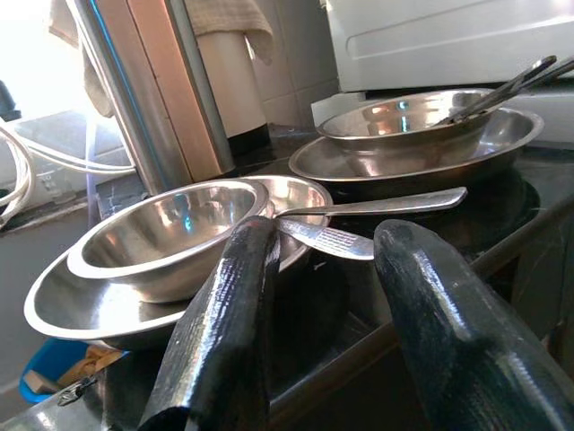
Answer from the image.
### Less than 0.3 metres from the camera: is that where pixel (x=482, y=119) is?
yes

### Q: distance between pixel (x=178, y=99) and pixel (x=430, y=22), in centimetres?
Approximately 31.9 centimetres.

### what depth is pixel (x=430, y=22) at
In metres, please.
Pixel (x=430, y=22) sits about 0.444 metres away.

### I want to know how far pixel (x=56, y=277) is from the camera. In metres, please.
The camera is 0.229 metres from pixel (x=56, y=277).

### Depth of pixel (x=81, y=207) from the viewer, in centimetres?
54.1 centimetres, roughly.

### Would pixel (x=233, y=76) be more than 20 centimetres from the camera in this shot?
yes

